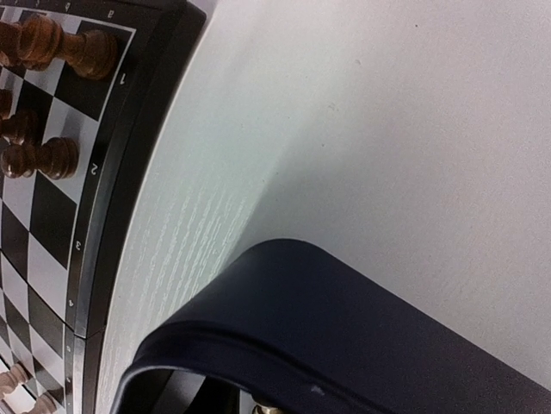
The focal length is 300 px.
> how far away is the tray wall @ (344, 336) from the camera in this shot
5.7 cm
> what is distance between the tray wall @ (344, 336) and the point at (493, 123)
7.4 cm
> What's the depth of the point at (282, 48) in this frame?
8.1 cm
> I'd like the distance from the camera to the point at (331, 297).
7.1 cm
